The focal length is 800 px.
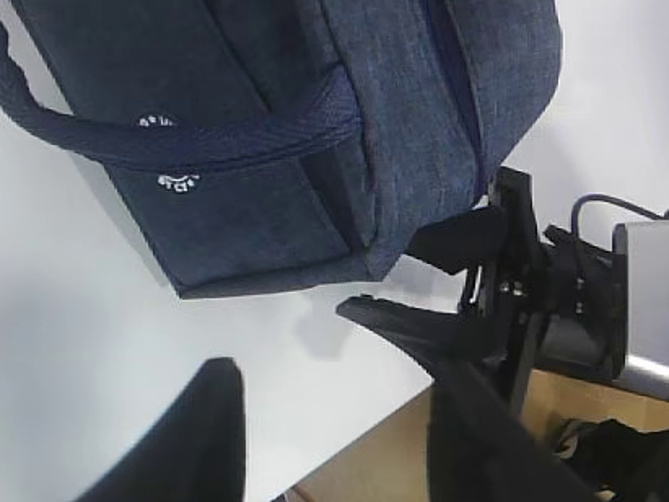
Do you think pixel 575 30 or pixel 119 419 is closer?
pixel 119 419

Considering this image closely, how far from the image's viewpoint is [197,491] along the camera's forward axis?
8.8cm

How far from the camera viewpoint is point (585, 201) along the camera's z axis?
0.58 metres

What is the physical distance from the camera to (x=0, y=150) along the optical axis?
1.108 ft

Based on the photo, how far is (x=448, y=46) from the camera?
256 millimetres

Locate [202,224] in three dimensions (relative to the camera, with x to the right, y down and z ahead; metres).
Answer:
(-0.053, -0.011, 0.320)

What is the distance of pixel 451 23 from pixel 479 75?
0.02m

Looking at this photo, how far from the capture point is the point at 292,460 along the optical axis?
1.371 feet

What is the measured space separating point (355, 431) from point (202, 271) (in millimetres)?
153

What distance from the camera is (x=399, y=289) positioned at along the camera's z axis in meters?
0.47

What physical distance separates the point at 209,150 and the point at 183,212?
0.340ft

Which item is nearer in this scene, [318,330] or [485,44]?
[485,44]

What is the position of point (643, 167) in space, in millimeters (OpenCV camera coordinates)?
(242, -66, 630)

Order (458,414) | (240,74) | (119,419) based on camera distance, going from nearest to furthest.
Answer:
(458,414)
(240,74)
(119,419)

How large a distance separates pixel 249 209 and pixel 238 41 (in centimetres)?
6.8

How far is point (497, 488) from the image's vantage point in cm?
8.5

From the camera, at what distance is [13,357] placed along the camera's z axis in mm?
338

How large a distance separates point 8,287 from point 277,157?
0.545ft

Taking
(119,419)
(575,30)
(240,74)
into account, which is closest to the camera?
(240,74)

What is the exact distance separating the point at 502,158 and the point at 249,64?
9.8 centimetres

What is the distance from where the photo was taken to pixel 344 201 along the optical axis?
10.31 inches

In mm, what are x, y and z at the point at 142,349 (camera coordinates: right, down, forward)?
(-89, 45, 372)
